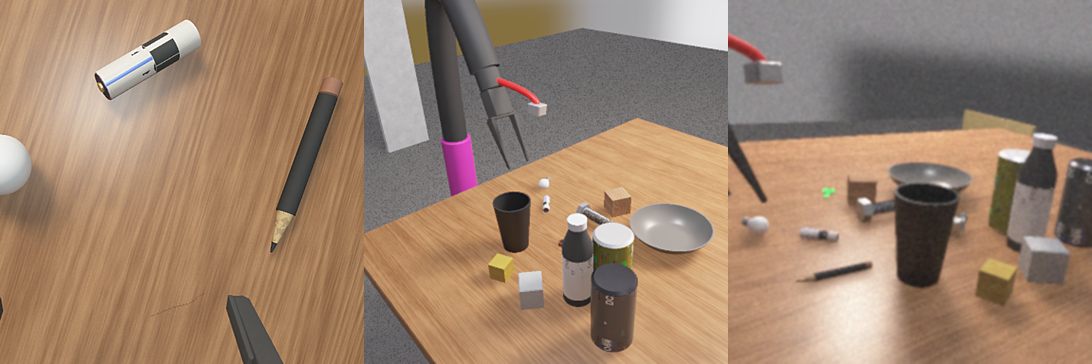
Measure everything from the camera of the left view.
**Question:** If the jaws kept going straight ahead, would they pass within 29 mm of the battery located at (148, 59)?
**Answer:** No

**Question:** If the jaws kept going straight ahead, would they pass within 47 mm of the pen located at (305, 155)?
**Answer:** No

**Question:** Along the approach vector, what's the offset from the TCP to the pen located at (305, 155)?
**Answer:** ~9.4 cm

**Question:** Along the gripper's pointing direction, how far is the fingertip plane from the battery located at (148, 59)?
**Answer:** ~9.5 cm

